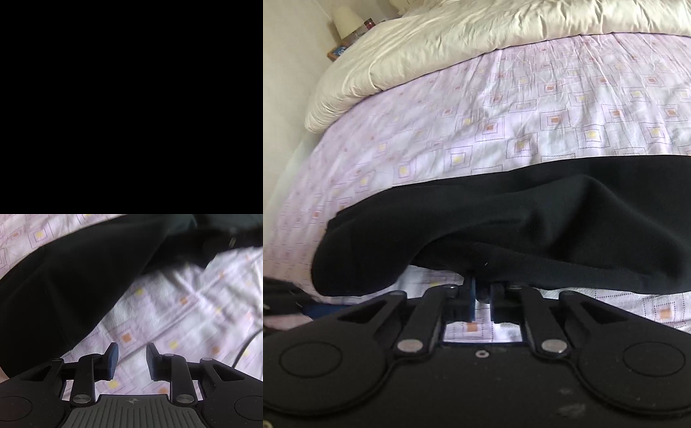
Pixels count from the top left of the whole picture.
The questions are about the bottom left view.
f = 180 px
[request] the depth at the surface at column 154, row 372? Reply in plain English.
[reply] Estimated at 10.2 cm.
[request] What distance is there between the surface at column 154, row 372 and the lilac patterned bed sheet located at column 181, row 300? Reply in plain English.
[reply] The distance is about 14.5 cm.
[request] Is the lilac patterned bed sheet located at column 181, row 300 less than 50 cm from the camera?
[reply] yes
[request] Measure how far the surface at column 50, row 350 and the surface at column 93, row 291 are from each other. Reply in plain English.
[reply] My estimate is 8.0 cm.
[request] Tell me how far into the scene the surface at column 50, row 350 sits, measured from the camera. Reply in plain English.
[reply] Looks like 17.5 cm.
